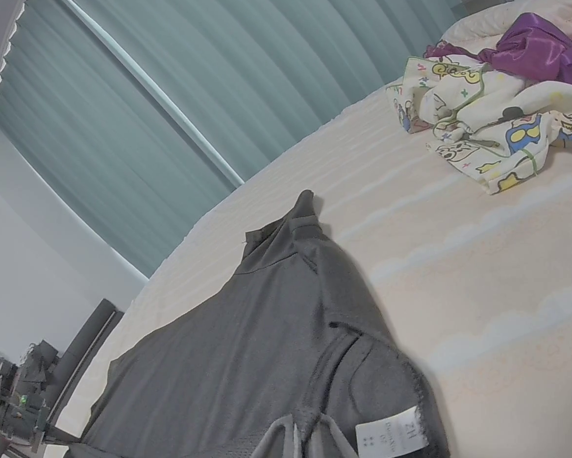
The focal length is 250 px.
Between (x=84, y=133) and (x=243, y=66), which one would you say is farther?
(x=84, y=133)

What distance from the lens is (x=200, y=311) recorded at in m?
0.341

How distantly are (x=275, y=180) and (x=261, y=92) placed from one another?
974 millimetres

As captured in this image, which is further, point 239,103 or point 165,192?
point 165,192

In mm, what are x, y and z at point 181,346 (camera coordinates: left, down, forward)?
(140, 149, 296)

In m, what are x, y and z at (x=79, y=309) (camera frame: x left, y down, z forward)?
(1.884, 0.627, 1.843)

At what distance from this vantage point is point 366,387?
11.0 cm

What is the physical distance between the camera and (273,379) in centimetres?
15.3

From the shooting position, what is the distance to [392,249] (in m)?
0.189

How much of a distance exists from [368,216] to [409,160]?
10.7 centimetres

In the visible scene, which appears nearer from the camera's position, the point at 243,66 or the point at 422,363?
the point at 422,363

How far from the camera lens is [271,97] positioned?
1491 mm

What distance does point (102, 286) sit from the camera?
81.55 inches

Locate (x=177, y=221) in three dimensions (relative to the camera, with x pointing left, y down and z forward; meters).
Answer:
(0.903, -0.086, 2.065)

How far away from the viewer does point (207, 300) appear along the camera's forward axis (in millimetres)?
357

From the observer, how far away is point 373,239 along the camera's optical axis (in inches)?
8.51

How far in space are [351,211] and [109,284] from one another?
2.602m

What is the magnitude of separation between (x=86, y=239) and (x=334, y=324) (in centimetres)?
277.5

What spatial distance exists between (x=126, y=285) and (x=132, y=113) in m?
1.574

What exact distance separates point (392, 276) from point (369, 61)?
60.82 inches

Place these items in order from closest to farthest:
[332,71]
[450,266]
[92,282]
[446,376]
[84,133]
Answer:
[446,376], [450,266], [332,71], [84,133], [92,282]

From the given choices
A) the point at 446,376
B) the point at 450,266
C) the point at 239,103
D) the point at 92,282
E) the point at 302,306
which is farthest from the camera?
the point at 92,282

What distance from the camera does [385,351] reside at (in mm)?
121
